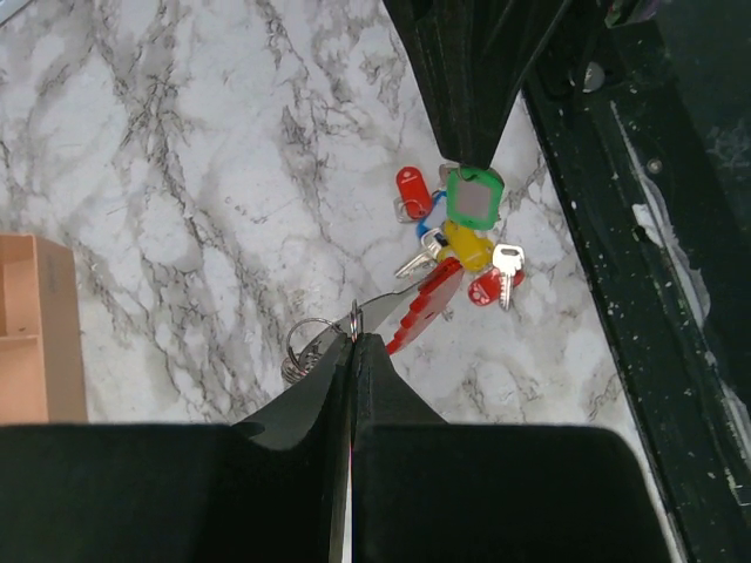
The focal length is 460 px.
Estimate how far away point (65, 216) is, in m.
0.403
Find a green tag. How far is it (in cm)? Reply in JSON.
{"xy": [473, 188], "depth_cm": 16.7}
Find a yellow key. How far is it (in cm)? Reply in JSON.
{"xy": [473, 249], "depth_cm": 36.9}
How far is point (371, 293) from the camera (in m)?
0.373
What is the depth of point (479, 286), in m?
0.368
